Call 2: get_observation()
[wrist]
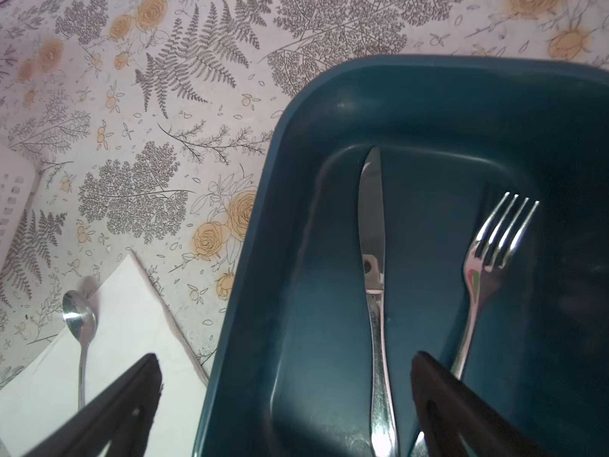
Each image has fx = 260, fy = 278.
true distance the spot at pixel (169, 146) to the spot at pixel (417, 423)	11 inches
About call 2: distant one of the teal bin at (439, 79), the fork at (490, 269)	the fork
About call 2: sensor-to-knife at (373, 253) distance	7 inches
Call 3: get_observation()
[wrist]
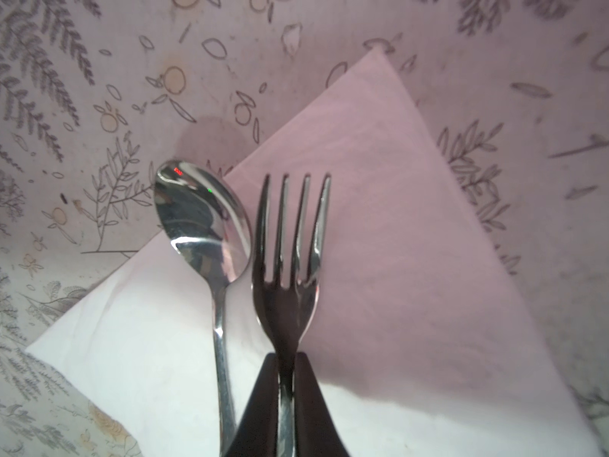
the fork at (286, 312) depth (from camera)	3 inches
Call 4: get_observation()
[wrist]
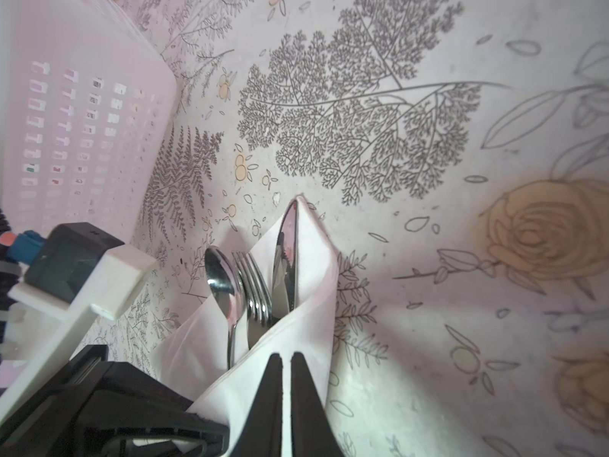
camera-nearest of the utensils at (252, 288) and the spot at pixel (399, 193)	the spot at pixel (399, 193)
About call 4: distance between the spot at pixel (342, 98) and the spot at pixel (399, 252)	3 inches
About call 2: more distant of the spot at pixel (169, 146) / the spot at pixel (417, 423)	the spot at pixel (169, 146)
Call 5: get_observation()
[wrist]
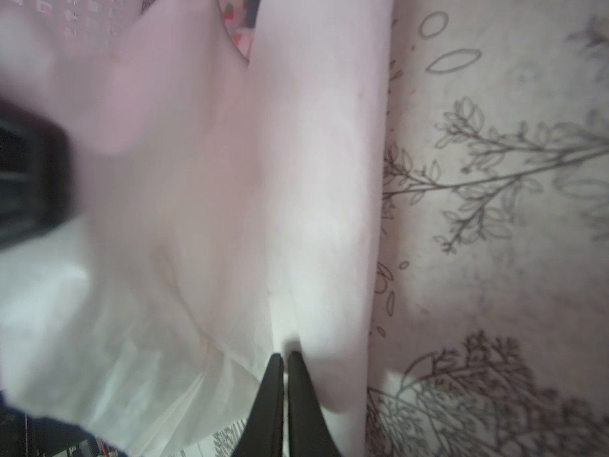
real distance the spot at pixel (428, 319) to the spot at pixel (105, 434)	4 inches
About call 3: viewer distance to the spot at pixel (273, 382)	3 inches
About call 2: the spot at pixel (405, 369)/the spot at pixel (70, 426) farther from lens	the spot at pixel (405, 369)
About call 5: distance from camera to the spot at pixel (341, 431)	3 inches
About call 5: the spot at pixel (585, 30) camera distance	2 inches
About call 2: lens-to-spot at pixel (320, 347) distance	7 inches
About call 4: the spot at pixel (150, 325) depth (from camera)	10 inches
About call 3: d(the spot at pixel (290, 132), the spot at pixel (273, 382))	3 inches
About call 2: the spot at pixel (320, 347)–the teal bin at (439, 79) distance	6 inches
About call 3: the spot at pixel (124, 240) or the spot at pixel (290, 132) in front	the spot at pixel (290, 132)
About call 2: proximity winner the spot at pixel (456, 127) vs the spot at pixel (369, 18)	the spot at pixel (456, 127)
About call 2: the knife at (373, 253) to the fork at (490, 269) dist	3 inches
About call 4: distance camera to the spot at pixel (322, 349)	5 inches
